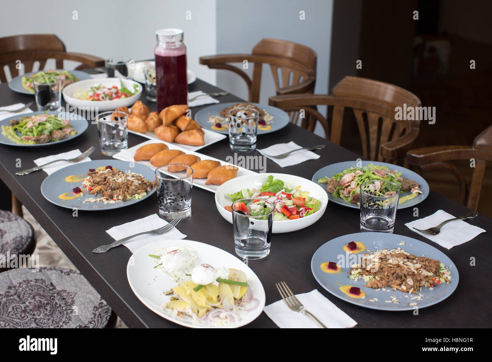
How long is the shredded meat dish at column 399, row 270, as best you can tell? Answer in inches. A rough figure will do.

7 in

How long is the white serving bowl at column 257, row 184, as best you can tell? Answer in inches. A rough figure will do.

9 in

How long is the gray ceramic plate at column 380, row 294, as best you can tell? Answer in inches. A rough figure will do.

10 in

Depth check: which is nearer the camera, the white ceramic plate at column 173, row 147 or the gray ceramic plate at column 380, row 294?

the gray ceramic plate

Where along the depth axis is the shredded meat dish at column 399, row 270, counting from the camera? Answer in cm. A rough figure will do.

128 cm

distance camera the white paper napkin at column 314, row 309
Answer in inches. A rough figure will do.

49 in

